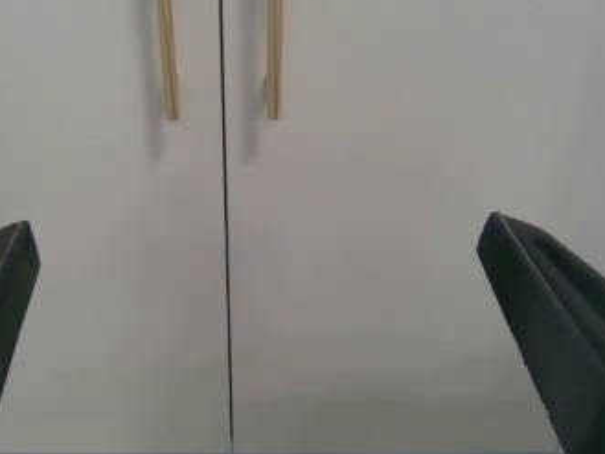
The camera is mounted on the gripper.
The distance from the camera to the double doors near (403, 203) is 23 inches.
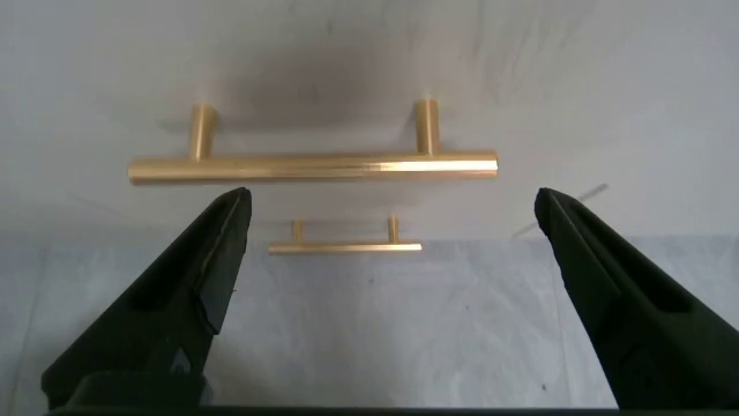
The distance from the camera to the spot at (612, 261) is 4 inches.
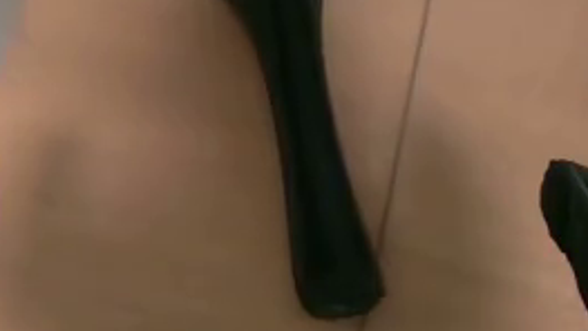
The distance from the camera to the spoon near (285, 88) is 8 inches.
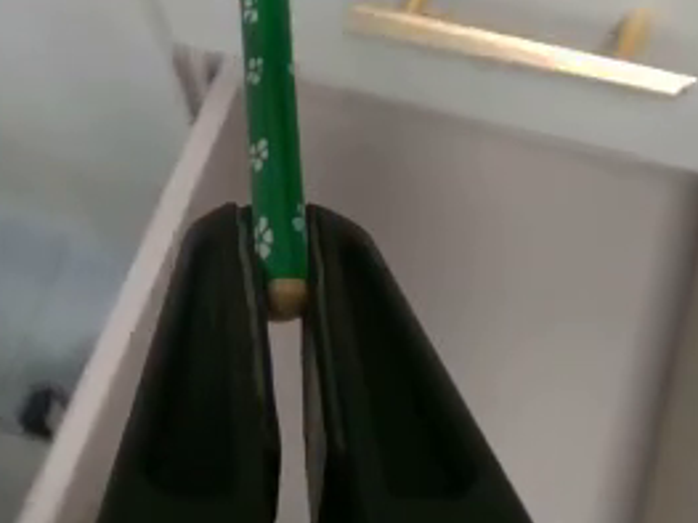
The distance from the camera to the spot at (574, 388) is 26 inches.
